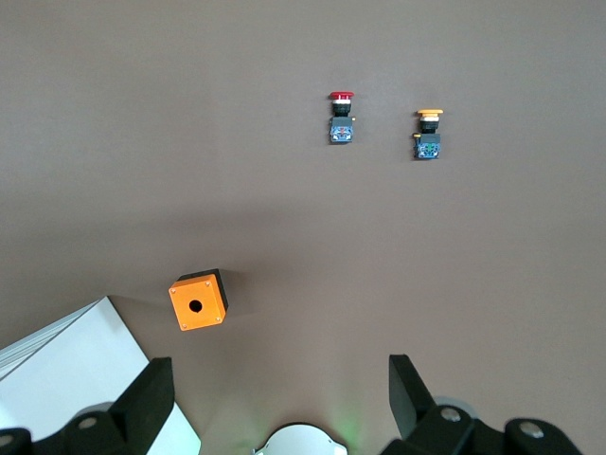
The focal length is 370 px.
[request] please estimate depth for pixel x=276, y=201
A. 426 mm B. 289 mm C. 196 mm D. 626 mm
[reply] D
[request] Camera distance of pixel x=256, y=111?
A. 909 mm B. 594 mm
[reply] B
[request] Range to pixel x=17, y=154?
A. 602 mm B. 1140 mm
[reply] A
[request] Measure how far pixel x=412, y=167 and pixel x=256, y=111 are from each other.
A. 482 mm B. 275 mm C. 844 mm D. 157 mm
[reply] B
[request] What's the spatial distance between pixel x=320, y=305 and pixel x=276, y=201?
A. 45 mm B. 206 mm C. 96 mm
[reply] B
